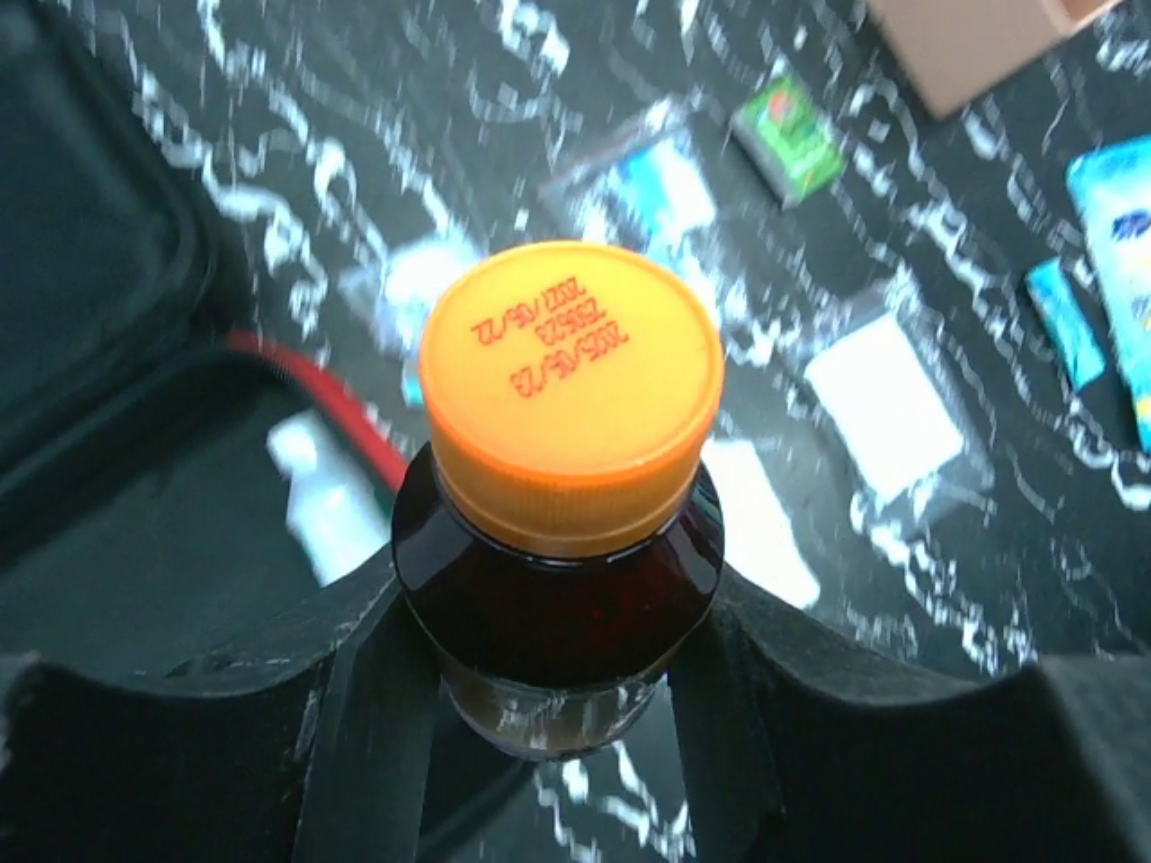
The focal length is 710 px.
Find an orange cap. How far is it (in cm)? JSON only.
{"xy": [572, 358], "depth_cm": 6.2}
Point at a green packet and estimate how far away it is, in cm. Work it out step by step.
Pixel: (781, 130)
Edges: (757, 93), (820, 187)
Size in the image = sqrt((820 - 757)^2 + (187 - 93)^2) = 113 px
Actual size: about 5.9 cm
Distance = focal length * actual size / size in the image = 710 * 5.9 / 113 = 37.1 cm
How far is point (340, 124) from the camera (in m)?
0.36
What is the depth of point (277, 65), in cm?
35.2
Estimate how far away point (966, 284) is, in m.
0.40
